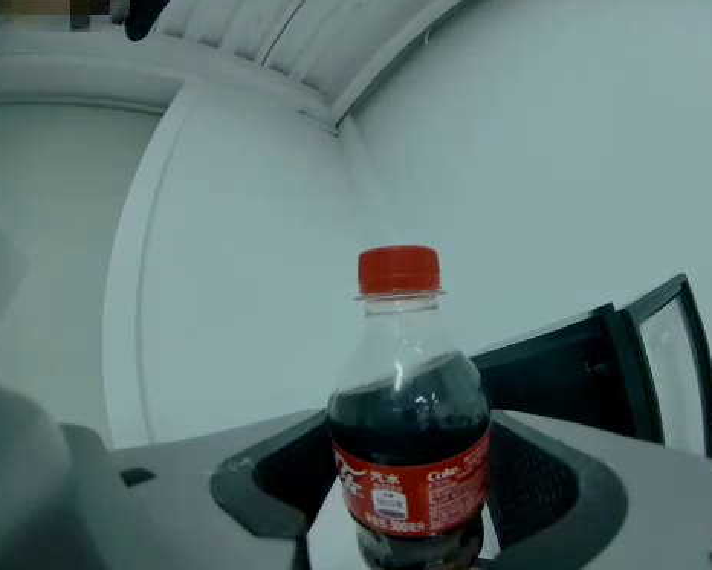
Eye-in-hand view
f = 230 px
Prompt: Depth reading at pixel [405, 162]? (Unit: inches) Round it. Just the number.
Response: 42

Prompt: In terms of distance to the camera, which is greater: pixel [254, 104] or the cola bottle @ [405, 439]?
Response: pixel [254, 104]

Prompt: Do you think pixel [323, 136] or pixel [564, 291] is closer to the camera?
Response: pixel [564, 291]

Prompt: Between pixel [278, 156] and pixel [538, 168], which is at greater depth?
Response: pixel [278, 156]

